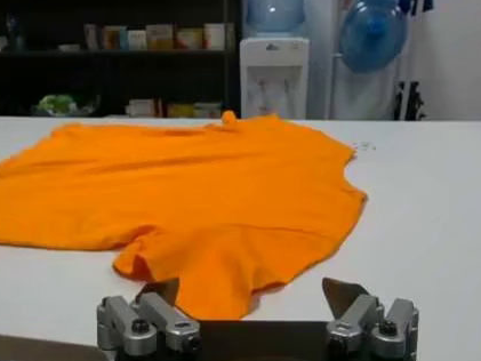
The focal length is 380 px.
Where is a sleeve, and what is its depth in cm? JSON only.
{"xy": [218, 259], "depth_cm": 34.1}
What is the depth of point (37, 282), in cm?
32.7
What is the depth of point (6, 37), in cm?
212.4
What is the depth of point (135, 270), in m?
0.331
